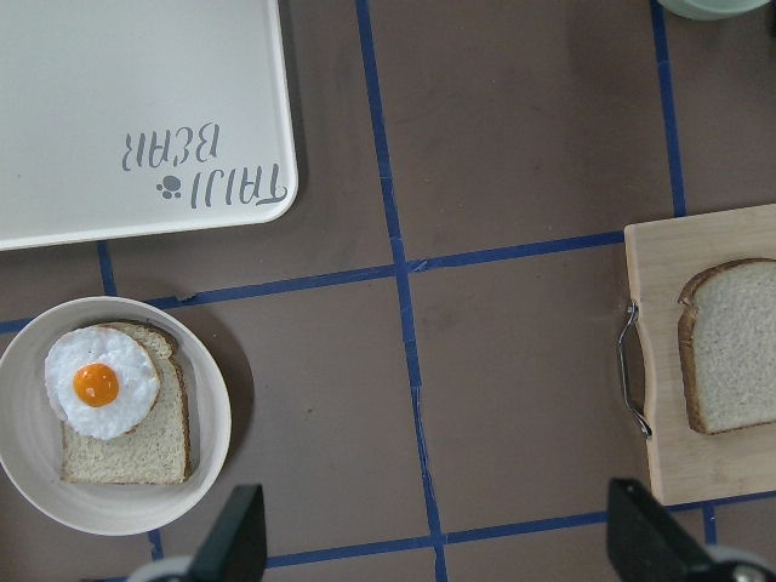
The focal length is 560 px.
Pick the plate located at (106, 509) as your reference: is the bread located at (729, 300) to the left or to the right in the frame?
right
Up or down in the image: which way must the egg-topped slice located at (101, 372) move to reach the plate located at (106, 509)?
down
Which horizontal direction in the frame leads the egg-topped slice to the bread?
right
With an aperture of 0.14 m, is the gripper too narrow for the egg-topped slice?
no
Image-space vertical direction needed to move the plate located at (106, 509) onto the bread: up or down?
up
